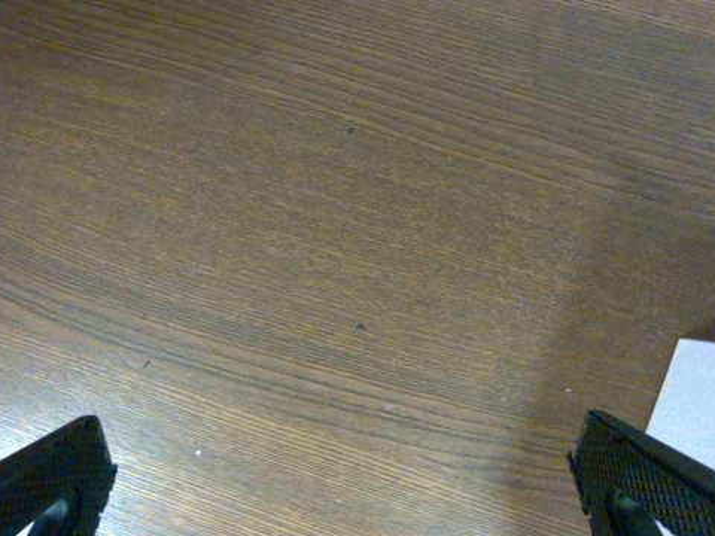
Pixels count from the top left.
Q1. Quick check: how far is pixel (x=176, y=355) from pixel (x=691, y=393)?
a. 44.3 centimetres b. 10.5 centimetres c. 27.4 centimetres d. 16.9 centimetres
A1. c

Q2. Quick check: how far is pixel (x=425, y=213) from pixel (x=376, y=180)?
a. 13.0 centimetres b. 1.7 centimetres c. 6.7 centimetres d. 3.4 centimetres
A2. d

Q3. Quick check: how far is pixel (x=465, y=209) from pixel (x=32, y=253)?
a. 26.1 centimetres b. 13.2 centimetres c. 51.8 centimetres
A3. a

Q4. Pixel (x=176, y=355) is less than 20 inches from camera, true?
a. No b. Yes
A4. b

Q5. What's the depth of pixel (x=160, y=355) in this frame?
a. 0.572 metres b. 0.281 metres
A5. b

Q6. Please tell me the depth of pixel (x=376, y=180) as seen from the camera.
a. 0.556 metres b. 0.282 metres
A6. b

